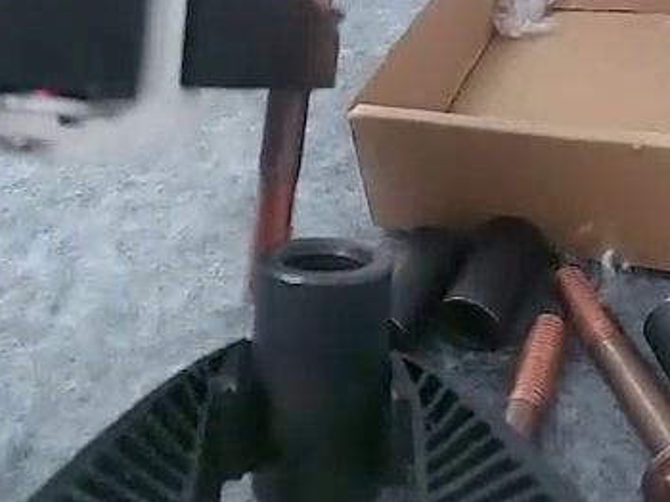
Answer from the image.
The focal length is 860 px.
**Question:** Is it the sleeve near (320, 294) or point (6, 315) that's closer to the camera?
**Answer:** The sleeve near (320, 294).

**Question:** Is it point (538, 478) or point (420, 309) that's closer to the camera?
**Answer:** Point (538, 478).

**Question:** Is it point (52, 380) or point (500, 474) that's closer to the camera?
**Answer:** Point (500, 474).

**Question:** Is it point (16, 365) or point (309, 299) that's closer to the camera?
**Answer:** Point (309, 299).

